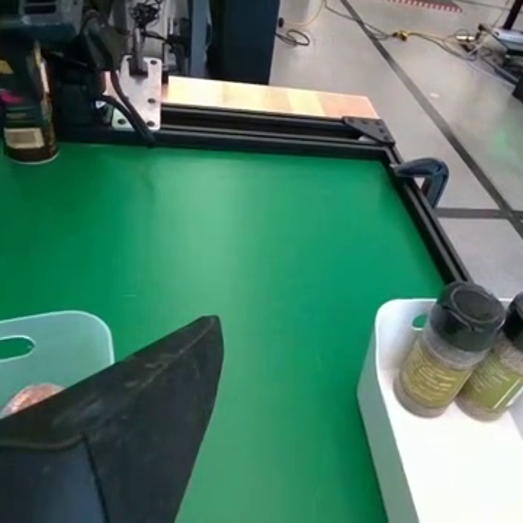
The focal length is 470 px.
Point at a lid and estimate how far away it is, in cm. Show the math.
Position in the image: (468, 311)
Endpoints: (437, 301), (497, 331)
Size in the image = √((497 − 437)² + (331 − 301)²) = 67 px
Physical size ≈ 4.1 cm
Depth = focal length × physical size / size in the image = 470 × 4.1 / 67 = 28.8 cm
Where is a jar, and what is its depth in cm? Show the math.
Position in the image: (455, 339)
Endpoints: (420, 334), (474, 366)
Size in the image = √((474 − 420)² + (366 − 334)²) = 63 px
Physical size ≈ 4.2 cm
Depth = focal length × physical size / size in the image = 470 × 4.2 / 63 = 31.3 cm
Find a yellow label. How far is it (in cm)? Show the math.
Position in the image: (433, 382)
Endpoints: (404, 364), (454, 393)
Size in the image = √((454 − 404)² + (393 − 364)²) = 58 px
Physical size ≈ 4.1 cm
Depth = focal length × physical size / size in the image = 470 × 4.1 / 58 = 33.2 cm
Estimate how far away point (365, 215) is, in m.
0.537
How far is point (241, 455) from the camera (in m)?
0.314
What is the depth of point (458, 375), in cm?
32.4
